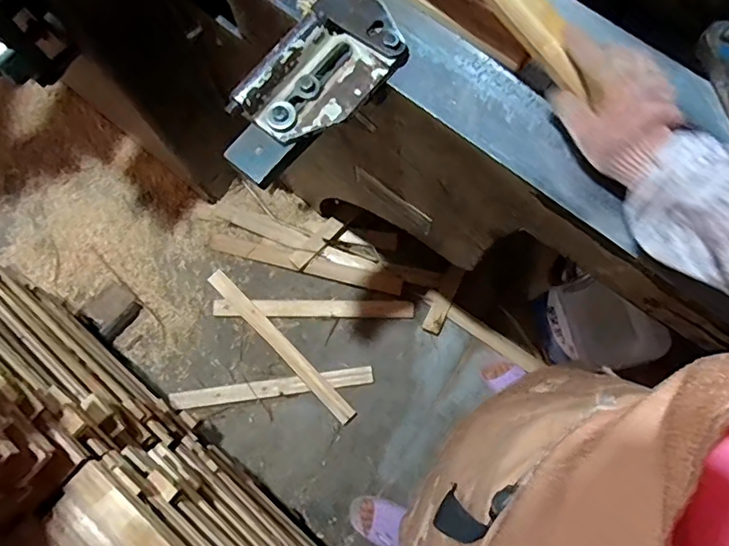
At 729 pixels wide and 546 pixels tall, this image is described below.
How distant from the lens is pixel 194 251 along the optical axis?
1.40m

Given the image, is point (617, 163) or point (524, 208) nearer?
point (617, 163)

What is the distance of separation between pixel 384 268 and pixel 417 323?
16.1 cm

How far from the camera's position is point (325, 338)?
132.6 cm

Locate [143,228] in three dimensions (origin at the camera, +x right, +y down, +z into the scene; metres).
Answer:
(-0.584, -0.117, 1.399)

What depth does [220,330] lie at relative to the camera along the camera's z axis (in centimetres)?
134.1

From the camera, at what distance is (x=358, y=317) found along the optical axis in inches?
52.35

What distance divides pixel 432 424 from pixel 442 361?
0.498 ft

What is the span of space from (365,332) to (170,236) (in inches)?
22.69

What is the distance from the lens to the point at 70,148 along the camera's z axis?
1.44 m

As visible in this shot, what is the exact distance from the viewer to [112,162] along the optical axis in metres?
1.43

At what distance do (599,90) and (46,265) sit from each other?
135.6 cm

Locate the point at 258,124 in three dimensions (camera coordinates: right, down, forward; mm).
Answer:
(-115, -162, 577)

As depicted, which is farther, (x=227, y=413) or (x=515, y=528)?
(x=227, y=413)

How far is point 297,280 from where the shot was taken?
1.36m

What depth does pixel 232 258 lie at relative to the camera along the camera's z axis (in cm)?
138.3

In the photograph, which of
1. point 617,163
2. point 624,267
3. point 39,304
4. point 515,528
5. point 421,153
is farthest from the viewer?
point 39,304

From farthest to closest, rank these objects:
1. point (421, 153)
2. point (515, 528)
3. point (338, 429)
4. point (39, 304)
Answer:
1. point (338, 429)
2. point (39, 304)
3. point (421, 153)
4. point (515, 528)

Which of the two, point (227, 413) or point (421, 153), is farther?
point (227, 413)

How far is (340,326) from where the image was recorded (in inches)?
52.37

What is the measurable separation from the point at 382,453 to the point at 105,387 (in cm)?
64.4

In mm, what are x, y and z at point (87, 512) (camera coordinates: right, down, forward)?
(-305, 264, 584)

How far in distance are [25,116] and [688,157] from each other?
1595 mm
